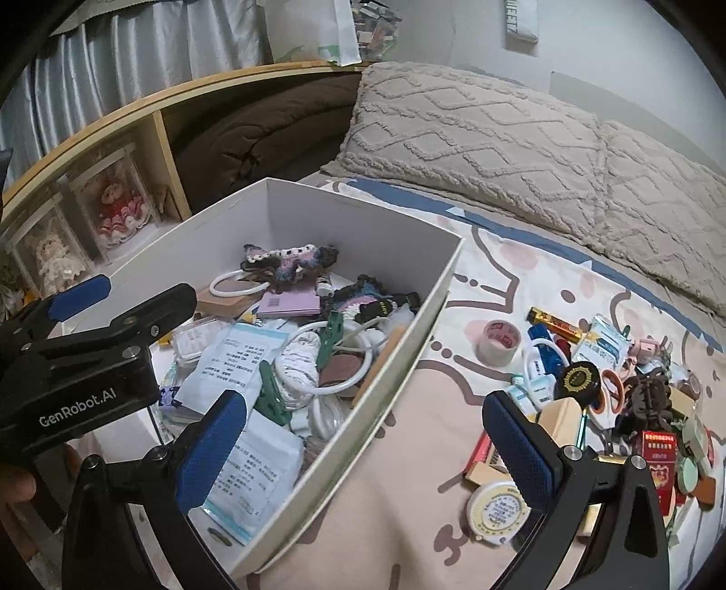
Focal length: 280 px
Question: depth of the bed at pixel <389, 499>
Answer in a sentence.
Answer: I'd say 19.0 cm.

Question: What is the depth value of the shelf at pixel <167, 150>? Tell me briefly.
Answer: Roughly 35.4 cm from the viewpoint.

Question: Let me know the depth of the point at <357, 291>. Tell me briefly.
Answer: 30.7 cm or so.

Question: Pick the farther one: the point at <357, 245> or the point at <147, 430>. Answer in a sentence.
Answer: The point at <357, 245>, it's more distant.

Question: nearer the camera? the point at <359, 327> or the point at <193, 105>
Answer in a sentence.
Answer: The point at <359, 327> sits closer.

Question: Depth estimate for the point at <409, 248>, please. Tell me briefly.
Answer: Looks like 28.0 cm.

